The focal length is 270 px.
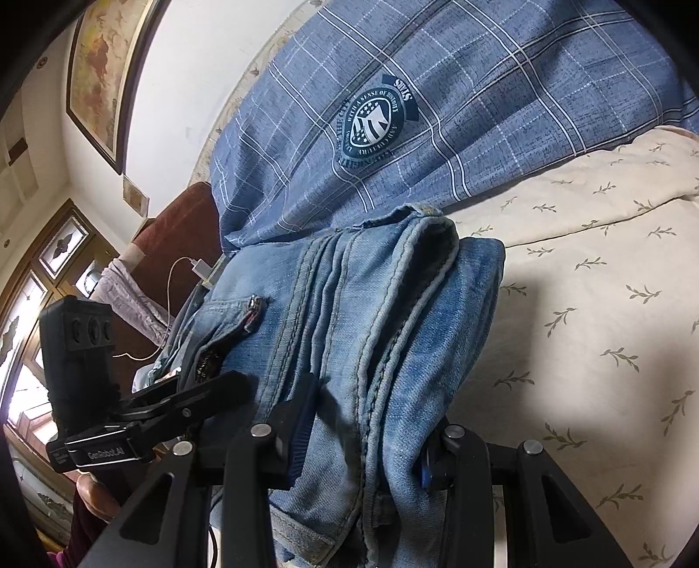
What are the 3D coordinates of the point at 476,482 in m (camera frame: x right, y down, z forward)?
(0.032, 0.046, 0.054)

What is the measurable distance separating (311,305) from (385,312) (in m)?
0.04

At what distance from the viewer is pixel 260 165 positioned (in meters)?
0.50

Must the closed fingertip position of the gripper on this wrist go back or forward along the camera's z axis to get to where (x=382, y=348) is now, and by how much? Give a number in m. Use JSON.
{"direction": "back", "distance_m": 0.032}

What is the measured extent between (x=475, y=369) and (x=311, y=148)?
447 mm

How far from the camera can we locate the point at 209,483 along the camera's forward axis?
0.06m

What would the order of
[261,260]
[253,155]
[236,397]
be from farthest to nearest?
1. [253,155]
2. [261,260]
3. [236,397]

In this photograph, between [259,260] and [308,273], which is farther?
[259,260]

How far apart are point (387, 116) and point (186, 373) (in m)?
0.37

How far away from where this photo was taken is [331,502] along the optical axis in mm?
82

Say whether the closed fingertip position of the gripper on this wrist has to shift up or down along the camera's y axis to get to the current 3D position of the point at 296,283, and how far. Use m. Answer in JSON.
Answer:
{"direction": "up", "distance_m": 0.049}

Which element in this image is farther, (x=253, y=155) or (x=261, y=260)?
(x=253, y=155)

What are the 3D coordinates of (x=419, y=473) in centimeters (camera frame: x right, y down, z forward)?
(2.1, 5.3, 7.2)

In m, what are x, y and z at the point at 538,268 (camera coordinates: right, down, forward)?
(0.147, -0.031, 0.177)

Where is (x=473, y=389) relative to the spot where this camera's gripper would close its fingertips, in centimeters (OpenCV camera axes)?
(7.7, 1.7, 2.8)

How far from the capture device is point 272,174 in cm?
50.6

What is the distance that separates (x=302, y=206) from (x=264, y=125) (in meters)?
0.22

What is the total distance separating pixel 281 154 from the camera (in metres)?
0.47

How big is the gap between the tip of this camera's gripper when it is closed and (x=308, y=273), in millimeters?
61

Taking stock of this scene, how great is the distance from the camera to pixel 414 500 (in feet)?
0.22

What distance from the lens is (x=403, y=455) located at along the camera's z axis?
0.07 m

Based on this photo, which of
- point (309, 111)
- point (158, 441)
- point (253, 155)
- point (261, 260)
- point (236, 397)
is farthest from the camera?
point (253, 155)

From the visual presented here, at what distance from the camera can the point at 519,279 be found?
0.611 ft

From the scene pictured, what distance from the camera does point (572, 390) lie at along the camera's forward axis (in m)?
0.11

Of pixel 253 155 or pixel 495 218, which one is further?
pixel 253 155

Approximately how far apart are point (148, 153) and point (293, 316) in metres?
1.51

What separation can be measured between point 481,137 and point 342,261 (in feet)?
0.92
